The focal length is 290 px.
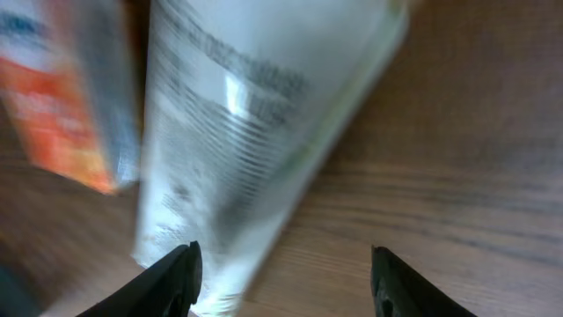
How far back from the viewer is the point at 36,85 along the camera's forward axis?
0.342 ft

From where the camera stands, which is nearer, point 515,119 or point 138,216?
point 515,119

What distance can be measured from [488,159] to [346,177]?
0.044 m

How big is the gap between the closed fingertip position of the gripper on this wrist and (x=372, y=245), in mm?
45

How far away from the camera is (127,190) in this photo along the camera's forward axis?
158 mm

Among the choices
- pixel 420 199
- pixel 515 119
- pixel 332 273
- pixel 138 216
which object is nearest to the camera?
pixel 515 119

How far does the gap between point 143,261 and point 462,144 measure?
0.185 m

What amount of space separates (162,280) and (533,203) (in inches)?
4.37

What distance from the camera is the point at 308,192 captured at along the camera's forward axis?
11.6 centimetres

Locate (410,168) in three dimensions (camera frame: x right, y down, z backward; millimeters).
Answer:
(44, 4, -96)

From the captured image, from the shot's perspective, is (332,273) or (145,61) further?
(332,273)

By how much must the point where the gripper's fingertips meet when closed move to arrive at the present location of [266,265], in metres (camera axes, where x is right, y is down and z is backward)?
(-0.006, 0.020, -0.051)

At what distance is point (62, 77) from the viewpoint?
97 millimetres

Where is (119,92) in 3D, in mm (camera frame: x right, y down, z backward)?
(-56, -23, -100)

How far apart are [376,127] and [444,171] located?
0.087 ft

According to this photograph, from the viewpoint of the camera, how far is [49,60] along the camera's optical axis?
96mm

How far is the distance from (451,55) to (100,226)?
0.696 ft

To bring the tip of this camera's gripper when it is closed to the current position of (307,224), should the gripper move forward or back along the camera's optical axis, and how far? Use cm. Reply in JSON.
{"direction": "forward", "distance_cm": 2.9}

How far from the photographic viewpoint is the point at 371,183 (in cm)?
10.4

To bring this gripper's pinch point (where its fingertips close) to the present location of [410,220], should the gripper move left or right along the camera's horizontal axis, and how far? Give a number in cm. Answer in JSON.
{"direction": "right", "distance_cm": 4.9}

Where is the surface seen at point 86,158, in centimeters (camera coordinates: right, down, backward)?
(-7.7, 0.1, -11.3)

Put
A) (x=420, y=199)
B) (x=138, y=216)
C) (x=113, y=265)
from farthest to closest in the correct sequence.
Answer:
(x=113, y=265)
(x=138, y=216)
(x=420, y=199)

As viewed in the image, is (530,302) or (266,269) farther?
(266,269)

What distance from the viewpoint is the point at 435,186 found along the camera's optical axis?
0.096 meters

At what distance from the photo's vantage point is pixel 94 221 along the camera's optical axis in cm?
18.8

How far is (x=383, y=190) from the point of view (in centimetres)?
10.4

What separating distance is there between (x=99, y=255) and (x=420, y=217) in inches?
8.55
